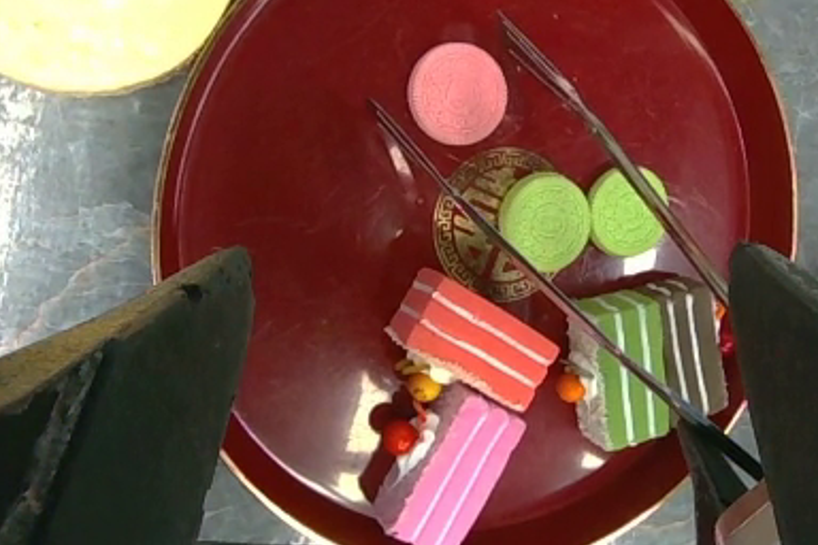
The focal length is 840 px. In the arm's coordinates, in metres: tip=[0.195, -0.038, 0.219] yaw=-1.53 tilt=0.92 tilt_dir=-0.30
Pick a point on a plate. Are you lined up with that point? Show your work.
Plate: at (280, 169)
Where the gripper would land if it went straight down: (286, 198)
Gap right in the picture ≈ -0.003 m
Gap up in the picture ≈ 0.012 m
Picture right, in the arm's axes = (cos(yaw), sin(yaw)) = (cos(-1.53), sin(-1.53)) = (0.041, -0.999)
Picture up, in the arm's axes = (-sin(yaw), cos(yaw)) = (0.999, 0.041)
Move = gap right · picture right + gap up · picture up = -0.003 · (0.041, -0.999) + 0.012 · (0.999, 0.041) = (0.012, 0.003) m
Target = tip + move = (0.195, -0.038) + (0.012, 0.003) = (0.207, -0.035) m
Length of the move = √(0.012² + 0.003²) = 0.012 m
Lined up (within 0.02 m)? 0.012 < 0.02, so yes
